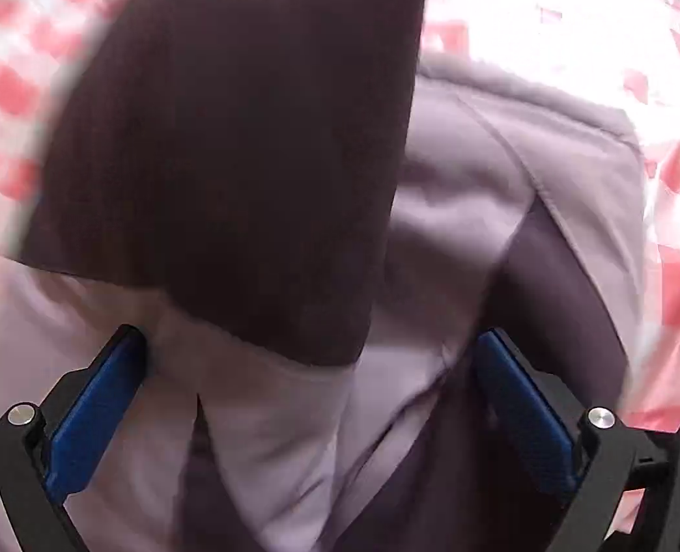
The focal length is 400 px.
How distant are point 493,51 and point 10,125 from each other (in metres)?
0.61

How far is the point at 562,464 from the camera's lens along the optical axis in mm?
67

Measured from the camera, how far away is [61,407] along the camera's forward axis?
6.8cm

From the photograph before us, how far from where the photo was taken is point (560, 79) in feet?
1.12

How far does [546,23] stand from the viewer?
377 mm

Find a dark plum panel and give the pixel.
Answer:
(245, 107)

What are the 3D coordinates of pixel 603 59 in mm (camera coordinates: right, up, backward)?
(307, 227, -333)

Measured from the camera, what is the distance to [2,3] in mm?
432

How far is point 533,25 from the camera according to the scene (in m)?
0.38

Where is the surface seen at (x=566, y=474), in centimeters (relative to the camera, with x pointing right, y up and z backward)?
(4.6, -4.2, -6.5)

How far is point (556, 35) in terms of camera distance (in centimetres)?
36.6

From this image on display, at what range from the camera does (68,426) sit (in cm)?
6.5
